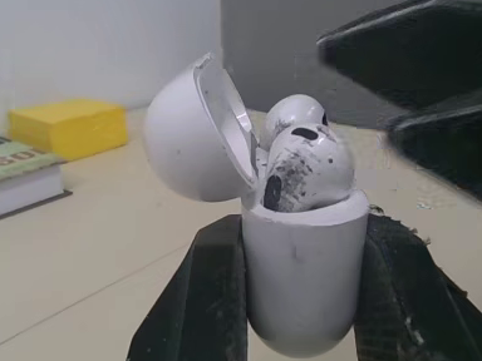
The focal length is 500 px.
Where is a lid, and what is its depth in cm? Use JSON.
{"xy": [201, 142], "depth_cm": 6.7}
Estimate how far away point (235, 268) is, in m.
0.074
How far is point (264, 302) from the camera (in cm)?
8.0
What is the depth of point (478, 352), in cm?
6.1
